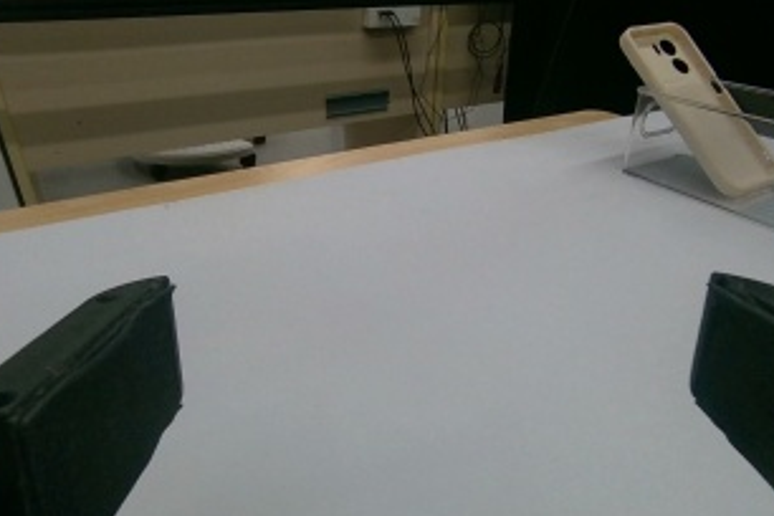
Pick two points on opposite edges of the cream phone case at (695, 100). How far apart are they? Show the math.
Actual span ≈ 17.2 cm
Edges: (645, 26), (757, 191)
Span in pixels = √((757 − 645)² + (191 − 26)²) = 199 px
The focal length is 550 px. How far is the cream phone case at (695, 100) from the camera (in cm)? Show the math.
Distance = focal length × actual span / span in pixels = 550 × 17.2 / 199 = 47.5 cm
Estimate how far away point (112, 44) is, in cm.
124.2
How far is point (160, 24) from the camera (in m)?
1.268
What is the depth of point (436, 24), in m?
1.634
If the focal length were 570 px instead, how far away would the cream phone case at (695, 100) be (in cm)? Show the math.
Distance = focal length × actual span / span in pixels = 570 × 17.2 / 199 = 49.3 cm
